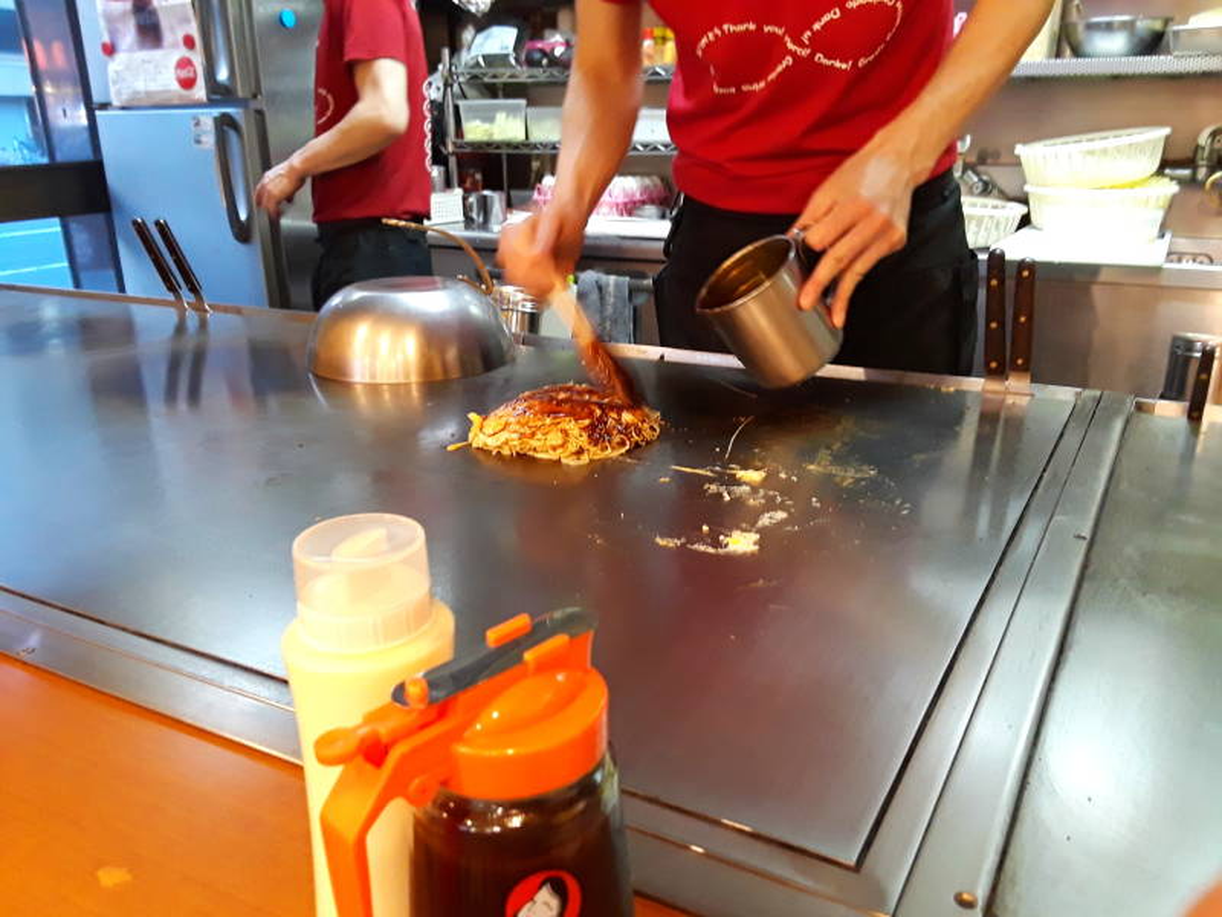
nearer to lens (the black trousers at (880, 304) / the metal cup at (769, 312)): metal cup
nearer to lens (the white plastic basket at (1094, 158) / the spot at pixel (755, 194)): spot at pixel (755, 194)
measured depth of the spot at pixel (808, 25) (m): 1.43
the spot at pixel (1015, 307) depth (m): 1.40
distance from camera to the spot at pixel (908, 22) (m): 1.44
